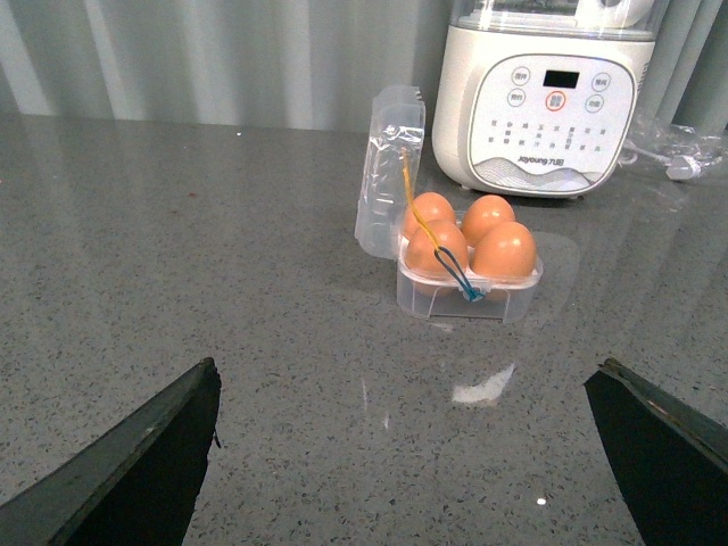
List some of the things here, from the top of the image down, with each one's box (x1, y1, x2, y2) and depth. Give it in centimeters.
white kitchen appliance: [432, 0, 669, 197]; 43.0 cm
grey curtain: [0, 0, 728, 131]; 68.4 cm
clear plastic bag: [619, 109, 728, 181]; 59.3 cm
white power plug: [622, 140, 701, 181]; 59.4 cm
brown egg: [403, 192, 456, 240]; 33.0 cm
brown egg: [461, 195, 515, 247]; 33.8 cm
brown egg: [405, 220, 469, 296]; 30.1 cm
brown egg: [471, 222, 537, 279]; 29.6 cm
clear plastic egg container: [397, 238, 543, 323]; 30.6 cm

